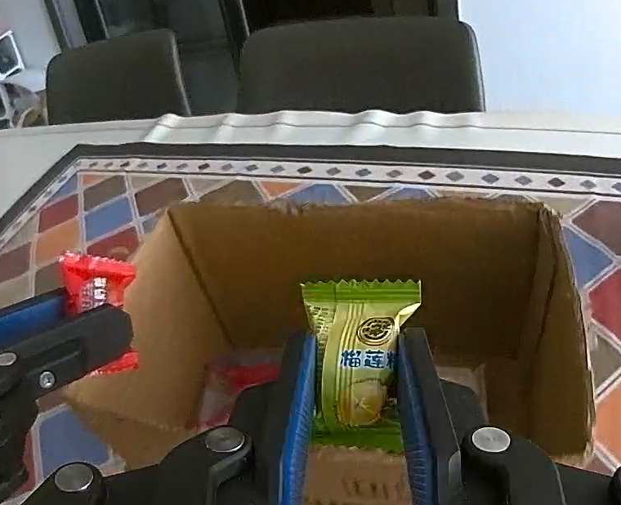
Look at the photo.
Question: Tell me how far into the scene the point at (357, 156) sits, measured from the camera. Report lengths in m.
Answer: 0.598 m

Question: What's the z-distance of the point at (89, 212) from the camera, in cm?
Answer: 62.5 cm

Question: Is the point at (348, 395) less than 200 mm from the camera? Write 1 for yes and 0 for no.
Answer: 1

